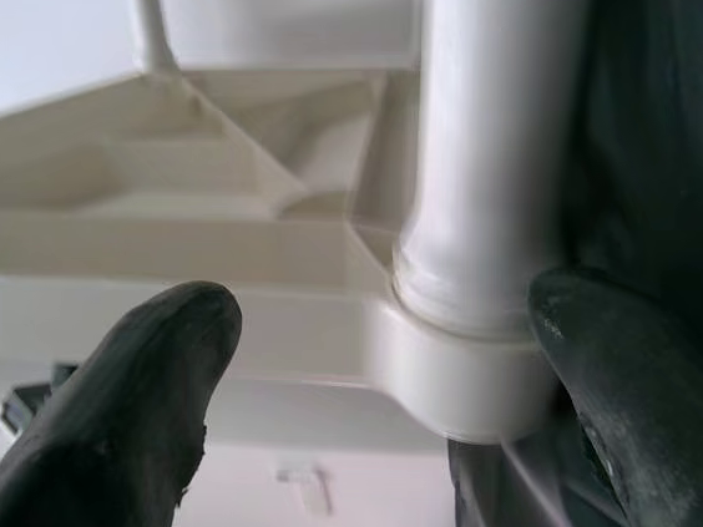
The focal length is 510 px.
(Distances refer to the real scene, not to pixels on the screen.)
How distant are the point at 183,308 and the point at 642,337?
69mm

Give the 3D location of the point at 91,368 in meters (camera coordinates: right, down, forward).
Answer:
(-0.034, 0.013, 0.065)

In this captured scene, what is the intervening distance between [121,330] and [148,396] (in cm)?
1.0

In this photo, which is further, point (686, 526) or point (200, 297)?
point (200, 297)

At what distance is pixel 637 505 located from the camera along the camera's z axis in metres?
0.068

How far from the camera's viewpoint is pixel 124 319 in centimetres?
7.4

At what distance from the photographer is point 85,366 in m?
0.066

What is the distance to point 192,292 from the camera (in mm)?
86

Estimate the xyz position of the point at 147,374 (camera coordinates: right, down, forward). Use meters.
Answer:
(-0.028, 0.015, 0.068)

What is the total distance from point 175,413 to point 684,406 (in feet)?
0.223

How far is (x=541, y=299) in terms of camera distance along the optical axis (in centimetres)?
9.1

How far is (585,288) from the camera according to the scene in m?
0.087

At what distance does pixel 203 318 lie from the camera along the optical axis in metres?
0.084

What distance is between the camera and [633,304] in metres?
0.082

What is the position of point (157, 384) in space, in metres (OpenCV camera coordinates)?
(-0.027, 0.017, 0.069)

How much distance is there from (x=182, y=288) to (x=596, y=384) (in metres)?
0.068

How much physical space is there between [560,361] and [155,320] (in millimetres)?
68

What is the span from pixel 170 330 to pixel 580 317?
0.065 meters

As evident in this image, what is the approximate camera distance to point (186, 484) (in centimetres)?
7.8
